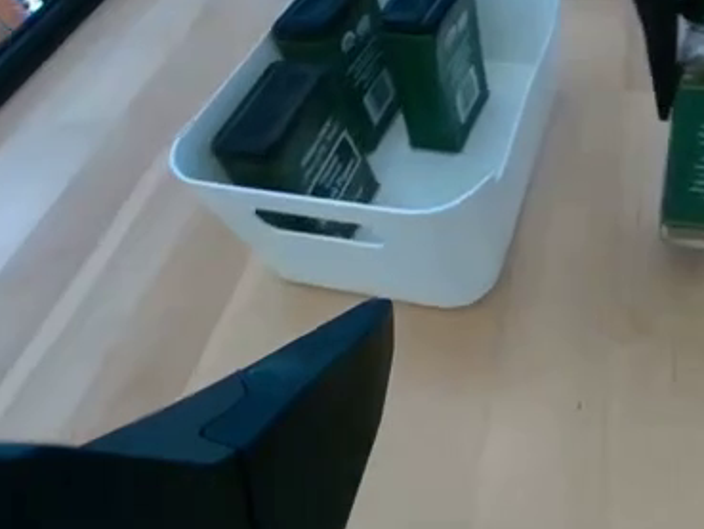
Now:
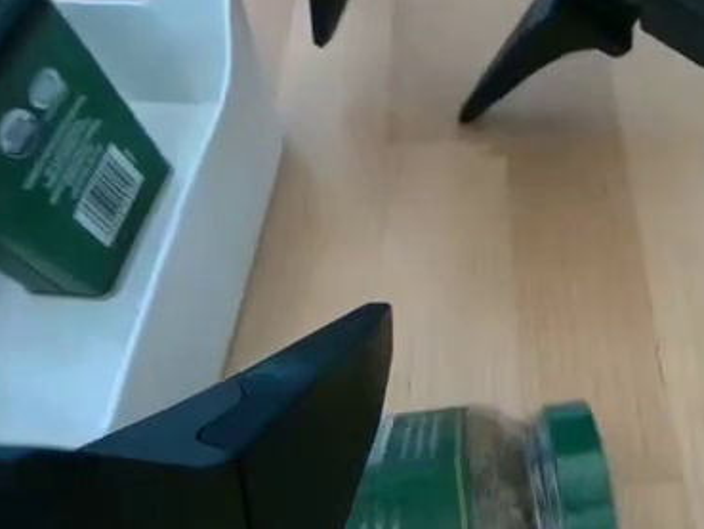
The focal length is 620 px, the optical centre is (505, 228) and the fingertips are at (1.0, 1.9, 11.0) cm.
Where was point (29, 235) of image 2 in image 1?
[430, 103]
